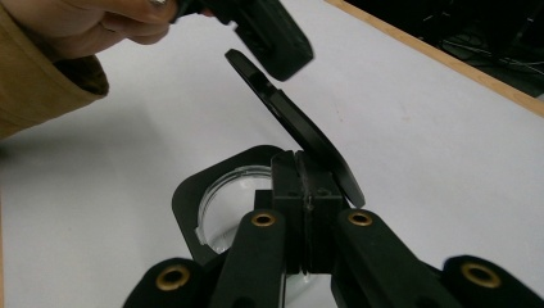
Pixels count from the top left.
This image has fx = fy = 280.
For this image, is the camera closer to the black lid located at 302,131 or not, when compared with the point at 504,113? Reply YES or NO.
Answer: YES
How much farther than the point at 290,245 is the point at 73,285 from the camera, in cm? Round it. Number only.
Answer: 12
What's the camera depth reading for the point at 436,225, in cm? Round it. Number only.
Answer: 22
